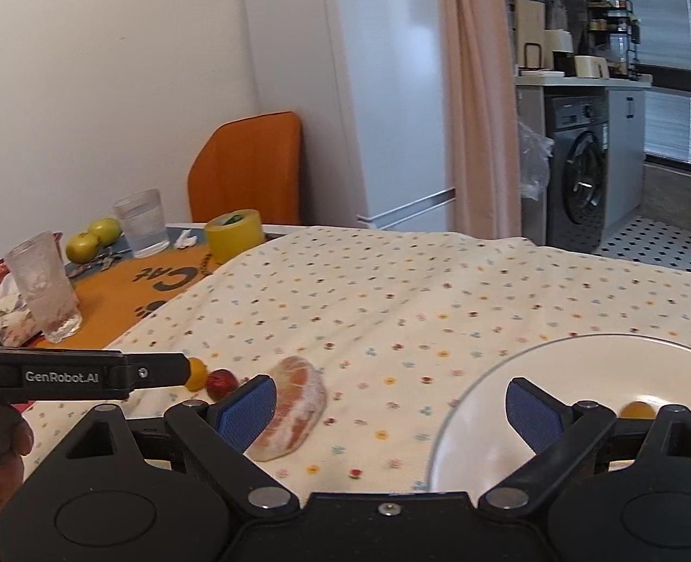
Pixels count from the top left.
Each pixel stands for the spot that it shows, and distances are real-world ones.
Straight-line distance, the point at (x=452, y=26) to the point at (x=419, y=56): 15.2cm.
The distance between the lens and the point at (x=385, y=142) is 97.4cm.
Looking at the point at (x=419, y=56) and the point at (x=543, y=293), what sits nearer the lens is the point at (x=543, y=293).
How much farther the point at (x=452, y=26) is than the point at (x=589, y=256) from the camera: 55.8cm.
